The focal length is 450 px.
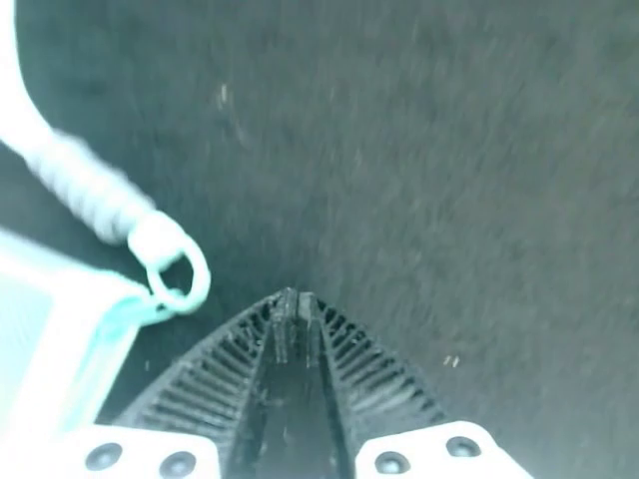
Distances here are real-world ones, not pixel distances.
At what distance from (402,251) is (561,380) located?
2.49 inches

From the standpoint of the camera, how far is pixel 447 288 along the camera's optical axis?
14.7 cm

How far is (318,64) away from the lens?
0.504ft

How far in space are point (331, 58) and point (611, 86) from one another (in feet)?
0.305

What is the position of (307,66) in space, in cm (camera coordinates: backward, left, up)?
(-15.4, 0.3, 5.6)

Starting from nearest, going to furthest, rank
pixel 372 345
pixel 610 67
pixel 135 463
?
pixel 135 463
pixel 372 345
pixel 610 67

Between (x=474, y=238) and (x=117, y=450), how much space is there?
11.6cm

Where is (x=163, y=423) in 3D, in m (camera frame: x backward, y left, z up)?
(-0.084, 0.028, -0.035)

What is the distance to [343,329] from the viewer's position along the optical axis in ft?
0.370

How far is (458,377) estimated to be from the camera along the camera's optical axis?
0.473ft

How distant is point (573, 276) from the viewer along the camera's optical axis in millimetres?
146

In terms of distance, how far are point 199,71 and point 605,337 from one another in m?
0.158

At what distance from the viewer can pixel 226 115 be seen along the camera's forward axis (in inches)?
6.04

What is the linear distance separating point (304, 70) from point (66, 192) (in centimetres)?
8.7

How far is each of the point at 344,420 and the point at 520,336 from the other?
0.084 m

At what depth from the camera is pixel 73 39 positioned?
0.156 metres

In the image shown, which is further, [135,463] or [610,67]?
[610,67]

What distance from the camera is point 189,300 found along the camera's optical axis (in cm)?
14.6

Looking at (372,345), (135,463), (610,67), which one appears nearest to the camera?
(135,463)

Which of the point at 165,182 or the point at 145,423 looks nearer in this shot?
the point at 145,423

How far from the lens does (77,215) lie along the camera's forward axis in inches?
5.85

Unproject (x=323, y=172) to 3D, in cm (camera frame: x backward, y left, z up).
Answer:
(-15.1, -0.2, 2.0)
